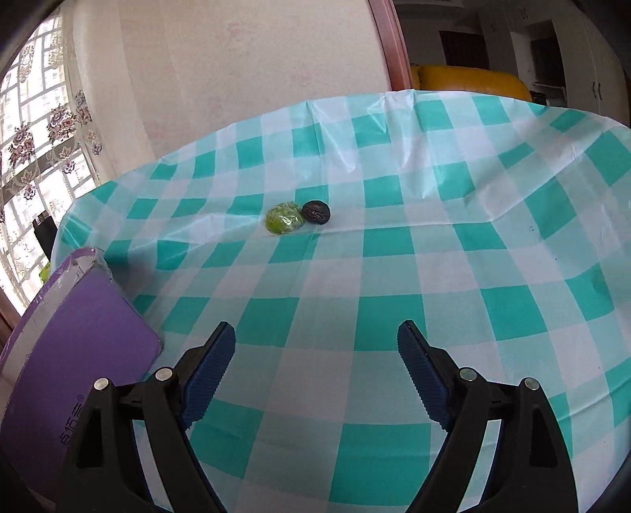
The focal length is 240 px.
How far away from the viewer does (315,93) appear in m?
0.64

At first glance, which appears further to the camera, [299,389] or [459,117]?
[459,117]

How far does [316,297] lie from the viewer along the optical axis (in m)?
0.23

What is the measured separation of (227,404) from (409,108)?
452 millimetres

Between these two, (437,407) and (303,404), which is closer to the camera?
(437,407)

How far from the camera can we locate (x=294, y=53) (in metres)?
0.56

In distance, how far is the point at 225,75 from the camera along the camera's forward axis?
645 mm

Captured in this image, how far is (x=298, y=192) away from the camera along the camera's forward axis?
39.3cm

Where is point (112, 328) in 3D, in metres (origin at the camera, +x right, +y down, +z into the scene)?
(-0.188, 0.061, 0.159)

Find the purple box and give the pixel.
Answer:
[79,336]

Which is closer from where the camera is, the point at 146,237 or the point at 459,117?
the point at 459,117

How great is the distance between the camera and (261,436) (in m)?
0.13

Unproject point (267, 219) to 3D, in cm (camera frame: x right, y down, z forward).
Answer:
(-7.2, -6.0, 34.1)

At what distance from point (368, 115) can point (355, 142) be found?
56 mm

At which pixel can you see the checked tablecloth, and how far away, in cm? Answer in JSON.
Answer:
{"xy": [394, 276], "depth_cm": 22.6}

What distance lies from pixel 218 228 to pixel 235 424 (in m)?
0.31

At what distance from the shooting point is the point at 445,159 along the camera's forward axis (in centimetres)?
30.6

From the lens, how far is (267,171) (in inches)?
16.04

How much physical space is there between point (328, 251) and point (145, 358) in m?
0.24
